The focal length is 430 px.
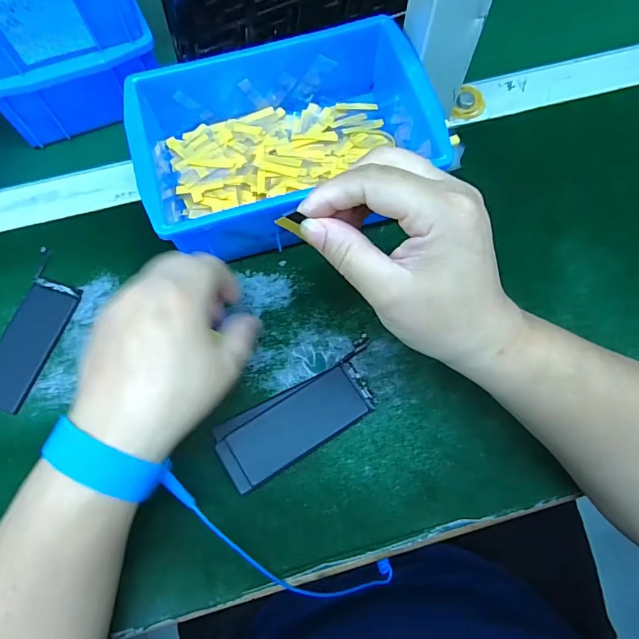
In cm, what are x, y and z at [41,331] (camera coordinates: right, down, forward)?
(-19.8, 0.9, 30.5)

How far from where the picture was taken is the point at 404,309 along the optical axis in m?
0.193

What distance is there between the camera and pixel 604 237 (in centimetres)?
33.8

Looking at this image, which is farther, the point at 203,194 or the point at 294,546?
the point at 203,194

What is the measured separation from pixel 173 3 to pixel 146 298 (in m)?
0.202

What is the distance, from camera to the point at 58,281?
1.051 feet

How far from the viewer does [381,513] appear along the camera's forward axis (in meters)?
0.259

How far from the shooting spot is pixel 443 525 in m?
0.255

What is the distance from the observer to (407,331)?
0.199m

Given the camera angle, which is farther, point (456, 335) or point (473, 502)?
point (473, 502)

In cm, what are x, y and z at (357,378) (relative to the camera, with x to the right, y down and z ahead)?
(2.5, 4.1, 28.6)

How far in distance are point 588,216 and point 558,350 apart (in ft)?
0.644

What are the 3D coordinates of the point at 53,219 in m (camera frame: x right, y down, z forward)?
(-0.208, -0.077, 0.338)

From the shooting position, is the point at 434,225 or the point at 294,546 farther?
the point at 294,546

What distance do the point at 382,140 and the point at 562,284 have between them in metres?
0.177

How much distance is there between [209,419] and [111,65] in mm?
270

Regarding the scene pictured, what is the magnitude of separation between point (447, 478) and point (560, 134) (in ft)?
1.017

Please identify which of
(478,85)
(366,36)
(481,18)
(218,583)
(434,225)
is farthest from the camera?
(478,85)

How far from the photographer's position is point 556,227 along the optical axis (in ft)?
1.127

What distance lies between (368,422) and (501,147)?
0.847ft

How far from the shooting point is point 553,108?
386mm

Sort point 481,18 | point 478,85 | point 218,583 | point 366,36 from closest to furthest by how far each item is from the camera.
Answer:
point 218,583
point 481,18
point 366,36
point 478,85

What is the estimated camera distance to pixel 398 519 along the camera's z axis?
25.8 centimetres
